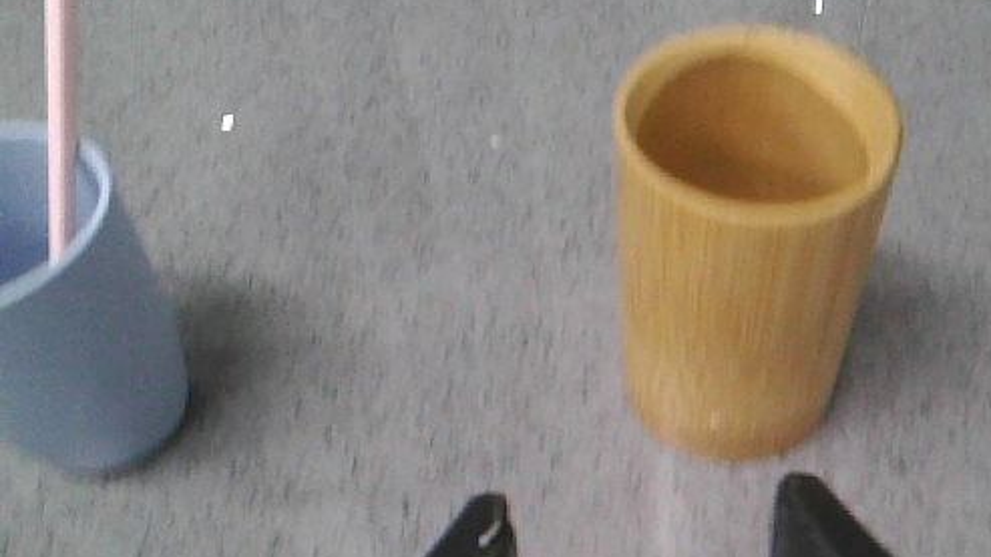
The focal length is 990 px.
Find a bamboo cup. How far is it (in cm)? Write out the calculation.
Location: (756, 131)
Endpoints: (758, 27), (758, 455)
Apparent size = 455 − 27 = 428 px
True size ≈ 14.0 cm
Distance from the camera = focal length × true size ÷ apparent size = 990 × 14.0 ÷ 428 = 32.4 cm
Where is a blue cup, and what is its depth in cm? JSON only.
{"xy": [91, 352], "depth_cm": 28.6}
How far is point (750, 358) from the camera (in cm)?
29.1
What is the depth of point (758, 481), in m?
0.34
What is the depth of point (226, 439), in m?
0.34
